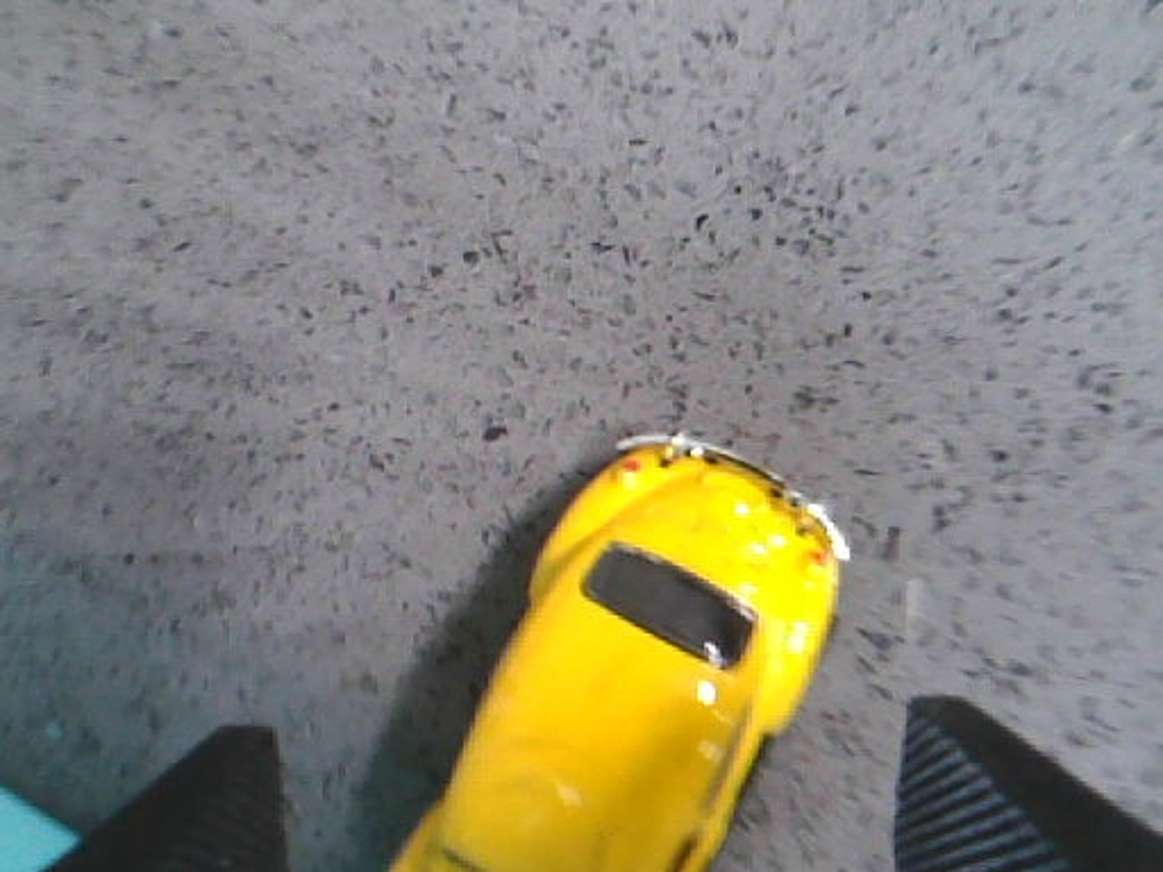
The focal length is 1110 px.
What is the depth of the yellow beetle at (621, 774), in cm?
17.4
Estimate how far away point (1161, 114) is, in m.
0.18
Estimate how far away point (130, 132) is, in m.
0.21
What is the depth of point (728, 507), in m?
0.17
